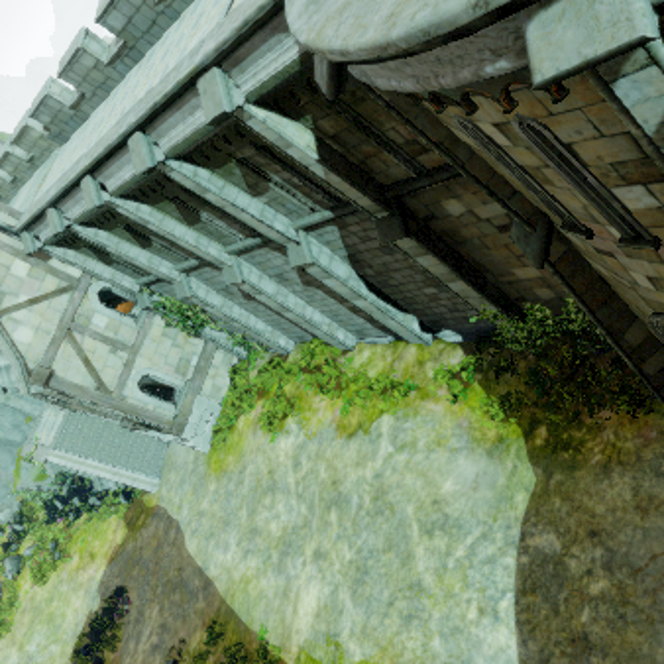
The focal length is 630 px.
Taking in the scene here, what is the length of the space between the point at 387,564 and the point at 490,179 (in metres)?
11.0

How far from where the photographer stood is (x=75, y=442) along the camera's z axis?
103ft

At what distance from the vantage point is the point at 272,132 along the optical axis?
11.9 metres

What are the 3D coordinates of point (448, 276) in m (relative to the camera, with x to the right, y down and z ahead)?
(2.77, -1.33, 14.55)

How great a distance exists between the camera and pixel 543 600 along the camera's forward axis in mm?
12960

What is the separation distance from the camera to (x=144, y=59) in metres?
17.1

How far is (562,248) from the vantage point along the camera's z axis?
9.89 meters

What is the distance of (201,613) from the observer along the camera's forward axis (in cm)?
2275

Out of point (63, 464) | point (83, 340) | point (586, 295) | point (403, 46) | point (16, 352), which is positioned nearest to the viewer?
point (403, 46)

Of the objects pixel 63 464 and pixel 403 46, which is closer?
pixel 403 46

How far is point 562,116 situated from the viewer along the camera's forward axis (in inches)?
229

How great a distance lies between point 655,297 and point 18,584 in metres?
36.6

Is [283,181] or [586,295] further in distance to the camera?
[283,181]

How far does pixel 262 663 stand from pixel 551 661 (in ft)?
32.1

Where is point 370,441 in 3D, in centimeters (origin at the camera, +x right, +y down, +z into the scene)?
(119, 322, 1877)

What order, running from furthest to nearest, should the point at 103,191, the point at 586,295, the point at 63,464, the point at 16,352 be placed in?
1. the point at 63,464
2. the point at 16,352
3. the point at 103,191
4. the point at 586,295

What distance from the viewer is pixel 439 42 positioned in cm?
503

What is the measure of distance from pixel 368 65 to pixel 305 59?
3.89 m

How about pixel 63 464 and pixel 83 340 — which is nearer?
pixel 83 340

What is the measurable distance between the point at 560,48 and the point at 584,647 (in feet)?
38.1

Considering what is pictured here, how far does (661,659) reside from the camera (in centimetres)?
1094

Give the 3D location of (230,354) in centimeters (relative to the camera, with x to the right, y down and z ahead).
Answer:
(-434, 94, 2783)

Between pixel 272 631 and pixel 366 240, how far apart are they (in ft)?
39.8
